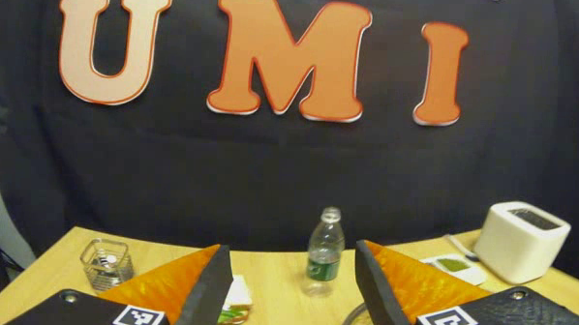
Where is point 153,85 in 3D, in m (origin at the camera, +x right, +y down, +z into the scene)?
(-0.279, -0.165, 0.567)

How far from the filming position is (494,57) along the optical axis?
0.618m

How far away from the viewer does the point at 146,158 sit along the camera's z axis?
2.018ft

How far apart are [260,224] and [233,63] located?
0.408 metres

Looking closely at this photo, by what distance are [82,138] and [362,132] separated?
0.626 m

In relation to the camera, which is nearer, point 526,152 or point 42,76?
point 42,76

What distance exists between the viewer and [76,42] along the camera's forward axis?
1.654ft

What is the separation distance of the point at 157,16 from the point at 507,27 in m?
0.856

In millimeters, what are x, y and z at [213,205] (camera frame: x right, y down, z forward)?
(-166, 113, 670)

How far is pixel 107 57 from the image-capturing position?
21.31 inches

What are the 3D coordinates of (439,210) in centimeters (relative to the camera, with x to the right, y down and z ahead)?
(39.5, 16.5, 76.3)

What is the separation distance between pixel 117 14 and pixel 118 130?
0.919 feet

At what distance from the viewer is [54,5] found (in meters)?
0.463

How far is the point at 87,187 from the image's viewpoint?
2.072ft

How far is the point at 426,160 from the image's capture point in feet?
2.270

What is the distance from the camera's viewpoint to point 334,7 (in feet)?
1.751

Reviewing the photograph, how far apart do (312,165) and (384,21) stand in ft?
1.254

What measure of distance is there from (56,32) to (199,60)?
0.362m

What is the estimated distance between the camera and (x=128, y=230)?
2.251 ft

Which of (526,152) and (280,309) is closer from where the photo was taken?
(280,309)
